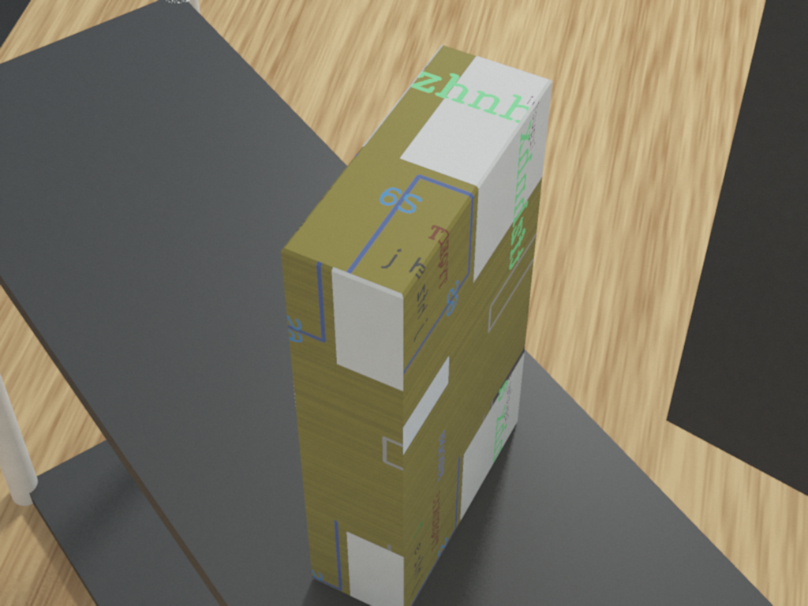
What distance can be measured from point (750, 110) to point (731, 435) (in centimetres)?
22.3

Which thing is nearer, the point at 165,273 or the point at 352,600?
the point at 352,600

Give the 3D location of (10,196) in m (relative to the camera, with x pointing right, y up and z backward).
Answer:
(-0.171, 0.046, -0.615)

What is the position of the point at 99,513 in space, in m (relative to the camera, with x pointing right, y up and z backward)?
(-0.187, -0.129, -0.872)

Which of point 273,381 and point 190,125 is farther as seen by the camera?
point 190,125

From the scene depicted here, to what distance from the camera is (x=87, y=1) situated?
4.012ft

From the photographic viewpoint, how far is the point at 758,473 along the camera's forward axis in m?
0.905

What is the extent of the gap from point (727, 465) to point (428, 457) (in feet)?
1.700

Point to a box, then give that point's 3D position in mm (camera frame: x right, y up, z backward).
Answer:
(415, 321), at (3, -5, -371)

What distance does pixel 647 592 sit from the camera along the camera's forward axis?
48.9cm

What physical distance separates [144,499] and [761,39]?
479mm

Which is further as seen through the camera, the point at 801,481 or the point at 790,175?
the point at 801,481

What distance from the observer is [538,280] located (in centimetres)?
101.3

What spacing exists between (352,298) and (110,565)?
1.749 ft

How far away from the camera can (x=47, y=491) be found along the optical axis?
0.882 m

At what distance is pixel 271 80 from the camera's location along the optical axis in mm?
1155

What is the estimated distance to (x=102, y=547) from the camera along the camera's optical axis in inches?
33.71

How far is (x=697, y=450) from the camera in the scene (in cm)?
91.7
